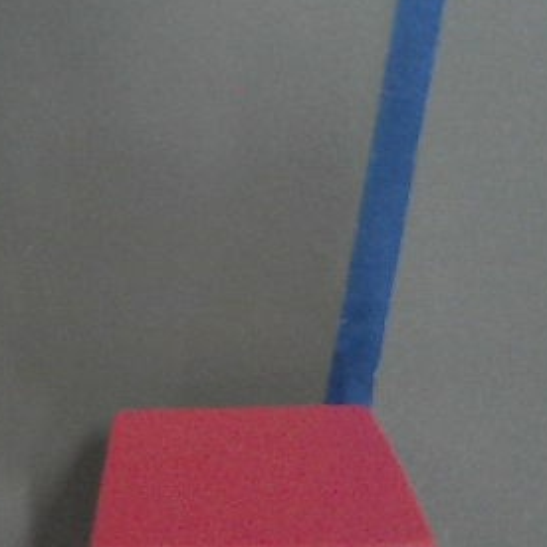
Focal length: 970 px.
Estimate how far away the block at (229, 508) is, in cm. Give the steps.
Actual size ~ 5.2 cm
Endpoints: (98, 508), (421, 508)
Apparent size = 421 - 98 = 323 px
Distance = focal length * actual size / apparent size = 970 * 5.2 / 323 = 15.6 cm
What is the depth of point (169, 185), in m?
0.203
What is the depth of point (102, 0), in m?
0.203
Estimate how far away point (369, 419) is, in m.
0.185
